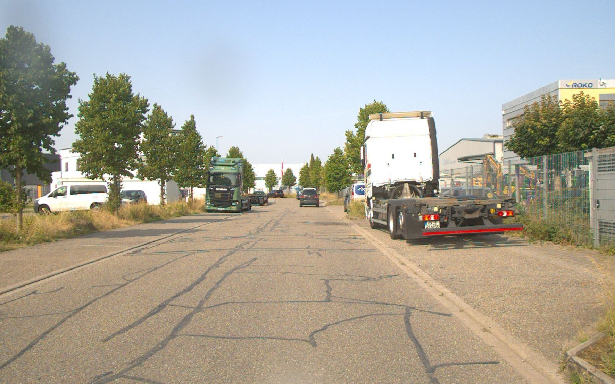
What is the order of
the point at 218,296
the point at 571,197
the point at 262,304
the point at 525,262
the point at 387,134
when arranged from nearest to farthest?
the point at 262,304, the point at 218,296, the point at 525,262, the point at 571,197, the point at 387,134

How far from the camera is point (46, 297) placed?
803cm

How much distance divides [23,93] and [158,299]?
9877 mm

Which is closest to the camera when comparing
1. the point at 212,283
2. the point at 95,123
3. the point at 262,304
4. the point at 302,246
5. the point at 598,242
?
the point at 262,304

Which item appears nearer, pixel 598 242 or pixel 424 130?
pixel 598 242

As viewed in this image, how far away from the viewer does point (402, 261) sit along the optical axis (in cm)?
1139

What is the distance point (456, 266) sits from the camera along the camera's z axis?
1013 cm

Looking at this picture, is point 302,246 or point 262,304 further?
point 302,246

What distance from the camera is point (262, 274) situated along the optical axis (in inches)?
377

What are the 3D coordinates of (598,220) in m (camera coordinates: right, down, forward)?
(7.26, 0.67, 13.92)

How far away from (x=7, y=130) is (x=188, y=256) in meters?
7.06

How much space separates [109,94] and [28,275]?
48.6ft

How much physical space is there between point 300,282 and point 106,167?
16.2 metres

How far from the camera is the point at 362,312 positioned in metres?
6.77

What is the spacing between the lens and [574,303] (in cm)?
684

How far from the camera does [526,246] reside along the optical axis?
12.4 meters

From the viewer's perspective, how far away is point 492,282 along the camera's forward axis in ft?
27.6

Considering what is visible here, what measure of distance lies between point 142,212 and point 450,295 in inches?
867

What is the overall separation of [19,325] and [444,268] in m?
6.71

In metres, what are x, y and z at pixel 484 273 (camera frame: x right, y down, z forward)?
(2.92, 1.29, 9.26)

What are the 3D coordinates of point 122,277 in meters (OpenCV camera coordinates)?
(-3.20, 1.41, 9.74)

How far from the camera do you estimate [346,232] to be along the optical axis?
18687mm

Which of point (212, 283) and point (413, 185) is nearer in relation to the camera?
point (212, 283)
